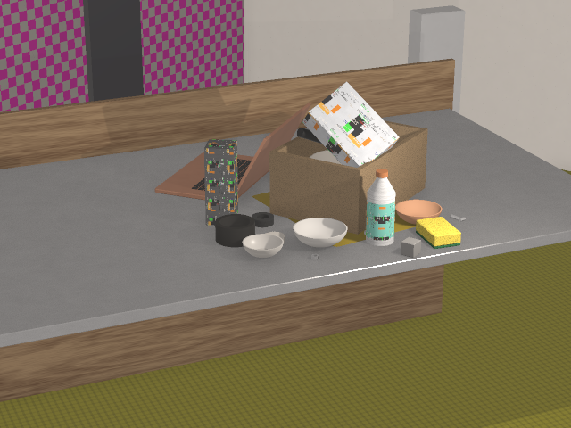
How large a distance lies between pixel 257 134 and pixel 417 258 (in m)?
1.002

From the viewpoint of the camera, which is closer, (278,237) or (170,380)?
(278,237)

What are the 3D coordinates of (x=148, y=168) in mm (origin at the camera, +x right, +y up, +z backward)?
(-388, 130, -3626)

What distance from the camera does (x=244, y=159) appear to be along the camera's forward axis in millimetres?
3662

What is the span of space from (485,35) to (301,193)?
2804 mm

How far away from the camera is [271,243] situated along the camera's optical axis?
10.158ft

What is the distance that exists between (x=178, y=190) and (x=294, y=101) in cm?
64.2

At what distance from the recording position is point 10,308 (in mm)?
2797

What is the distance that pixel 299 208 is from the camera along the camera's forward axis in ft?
10.680

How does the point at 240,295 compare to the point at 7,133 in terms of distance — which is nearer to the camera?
the point at 240,295

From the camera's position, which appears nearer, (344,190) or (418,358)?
(344,190)

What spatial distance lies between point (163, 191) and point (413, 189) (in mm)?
669

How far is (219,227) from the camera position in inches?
122.31

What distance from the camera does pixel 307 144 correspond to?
338.1 centimetres

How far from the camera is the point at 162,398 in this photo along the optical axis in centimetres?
389.5

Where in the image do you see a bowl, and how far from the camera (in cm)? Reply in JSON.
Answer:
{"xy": [417, 209], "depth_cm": 330.4}

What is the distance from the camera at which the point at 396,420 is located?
377.8 centimetres

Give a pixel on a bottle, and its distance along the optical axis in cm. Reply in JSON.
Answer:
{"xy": [380, 210], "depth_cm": 308.3}

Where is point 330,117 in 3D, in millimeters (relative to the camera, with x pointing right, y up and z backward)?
(113, 242, -3197)
